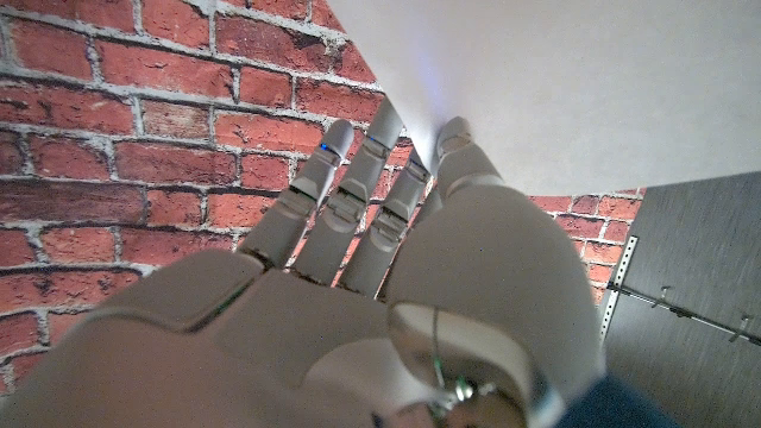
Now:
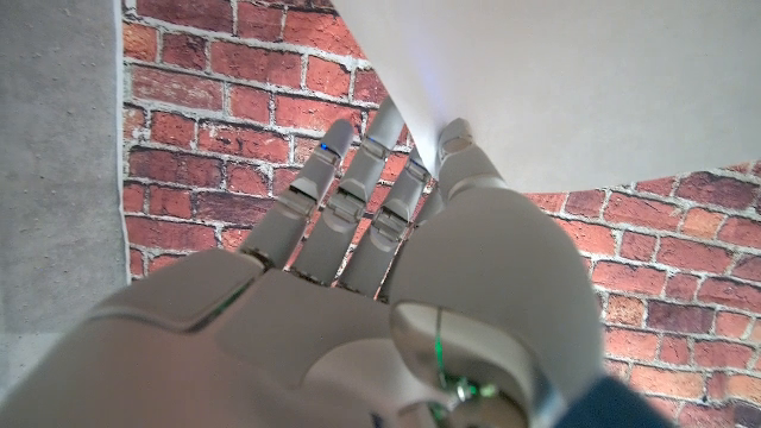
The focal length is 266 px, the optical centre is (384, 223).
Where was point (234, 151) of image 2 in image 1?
[38, 119]
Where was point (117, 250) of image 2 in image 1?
out of view
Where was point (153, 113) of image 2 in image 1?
out of view
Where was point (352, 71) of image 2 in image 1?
[210, 15]
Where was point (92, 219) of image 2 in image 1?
out of view
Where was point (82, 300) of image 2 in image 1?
out of view
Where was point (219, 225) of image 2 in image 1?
[32, 226]
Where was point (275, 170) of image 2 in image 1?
[115, 144]
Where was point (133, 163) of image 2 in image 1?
out of view
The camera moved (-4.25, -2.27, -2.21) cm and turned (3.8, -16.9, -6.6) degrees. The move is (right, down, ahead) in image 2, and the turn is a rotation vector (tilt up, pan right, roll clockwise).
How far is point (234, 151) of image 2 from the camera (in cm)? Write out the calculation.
In image 1: (38, 119)
Lens distortion: small, but non-square pixels can throw off triangulation
Depth by eye ≈ 55.0 cm
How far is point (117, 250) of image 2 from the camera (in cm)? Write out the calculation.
In image 1: out of view, so can't triangulate
Depth by eye ≈ 57.6 cm
